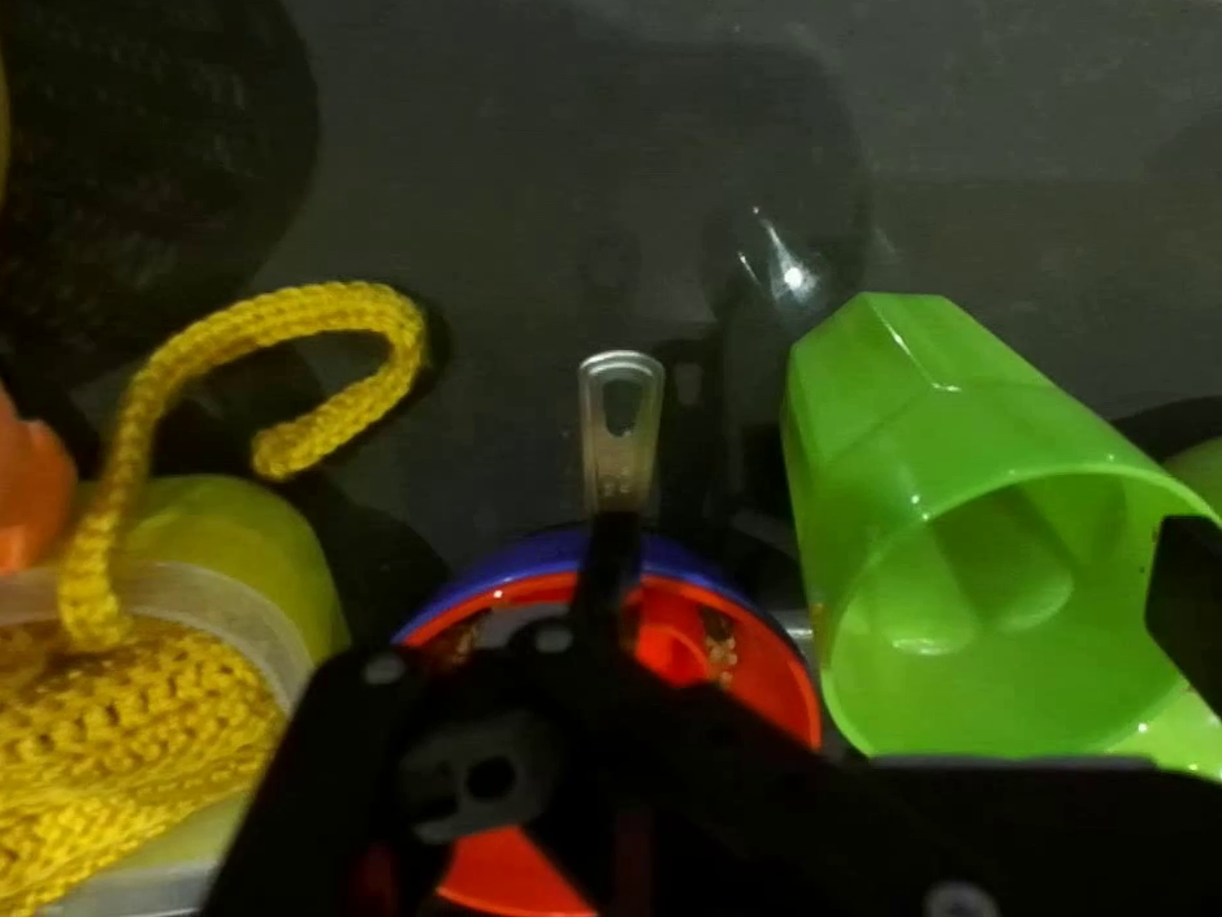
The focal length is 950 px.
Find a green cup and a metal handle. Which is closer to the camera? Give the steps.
Green cup: pixel (986, 554), depth ≈ 26.0 cm
Metal handle: pixel (622, 372), depth ≈ 22.6 cm
Comparison: 22.6 < 26.0
Closer to the camera: metal handle
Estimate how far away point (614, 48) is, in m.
0.232
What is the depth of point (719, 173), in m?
0.251
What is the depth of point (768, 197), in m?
0.256
